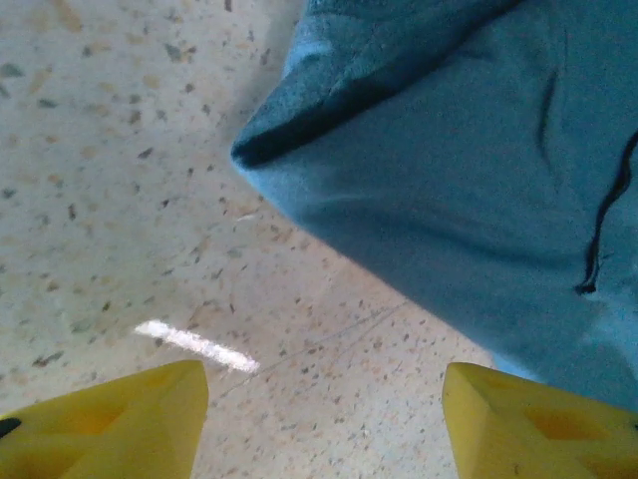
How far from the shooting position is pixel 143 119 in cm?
8.3

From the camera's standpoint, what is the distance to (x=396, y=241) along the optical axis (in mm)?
126

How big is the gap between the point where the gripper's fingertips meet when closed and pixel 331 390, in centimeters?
6.1

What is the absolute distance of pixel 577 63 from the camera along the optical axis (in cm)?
13.4

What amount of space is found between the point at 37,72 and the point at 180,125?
2.7cm

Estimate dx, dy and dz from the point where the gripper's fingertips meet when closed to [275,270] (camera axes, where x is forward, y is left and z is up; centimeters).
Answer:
(2.1, 1.4, 2.5)

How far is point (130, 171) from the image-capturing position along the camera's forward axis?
0.086 m

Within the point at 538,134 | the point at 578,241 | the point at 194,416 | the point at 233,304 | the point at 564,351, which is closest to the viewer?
the point at 194,416

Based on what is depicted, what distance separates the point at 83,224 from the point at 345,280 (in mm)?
77

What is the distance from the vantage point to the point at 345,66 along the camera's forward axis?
0.093 metres

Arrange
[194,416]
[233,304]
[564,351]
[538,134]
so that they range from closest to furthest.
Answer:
1. [194,416]
2. [233,304]
3. [538,134]
4. [564,351]

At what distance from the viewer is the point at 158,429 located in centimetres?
6.8

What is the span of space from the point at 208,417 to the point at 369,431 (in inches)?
3.16

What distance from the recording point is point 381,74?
0.099m

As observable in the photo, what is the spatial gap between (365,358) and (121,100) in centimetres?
11.9

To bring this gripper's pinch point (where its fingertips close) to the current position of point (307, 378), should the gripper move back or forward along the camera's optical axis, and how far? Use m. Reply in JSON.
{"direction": "forward", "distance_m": 0.047}

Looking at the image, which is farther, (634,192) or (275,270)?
(634,192)

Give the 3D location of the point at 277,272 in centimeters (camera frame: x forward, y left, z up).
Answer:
(11.5, 1.2, -1.0)

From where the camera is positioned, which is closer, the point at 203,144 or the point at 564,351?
the point at 203,144

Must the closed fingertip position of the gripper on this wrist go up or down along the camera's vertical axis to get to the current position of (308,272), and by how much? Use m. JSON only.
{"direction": "up", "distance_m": 0.024}

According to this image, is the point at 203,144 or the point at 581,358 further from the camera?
the point at 581,358

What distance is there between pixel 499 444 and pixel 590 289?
0.175 m

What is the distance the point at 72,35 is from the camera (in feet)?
0.236

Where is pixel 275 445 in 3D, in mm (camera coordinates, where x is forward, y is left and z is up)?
(147, 17, -79)

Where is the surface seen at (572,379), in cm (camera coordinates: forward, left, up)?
(24.1, -15.9, -8.8)

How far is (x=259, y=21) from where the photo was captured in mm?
86

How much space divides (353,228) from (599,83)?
0.115 m
